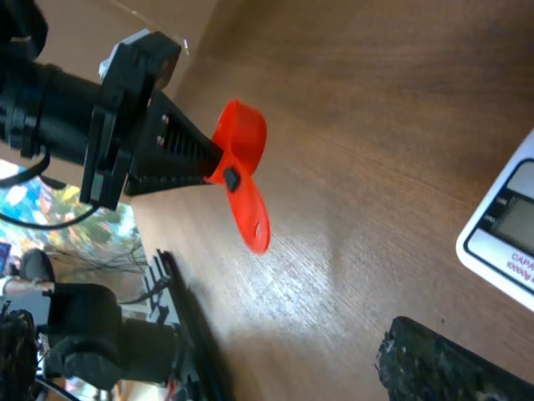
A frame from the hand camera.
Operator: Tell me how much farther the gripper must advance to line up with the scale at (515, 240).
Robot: Roughly 8.2 centimeters.
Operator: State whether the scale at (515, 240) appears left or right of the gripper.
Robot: Right for the scale at (515, 240).
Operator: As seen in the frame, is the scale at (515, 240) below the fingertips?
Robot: No.
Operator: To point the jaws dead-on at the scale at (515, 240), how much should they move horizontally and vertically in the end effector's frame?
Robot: The gripper should go 14.8 centimeters to the right and 2.0 centimeters down.
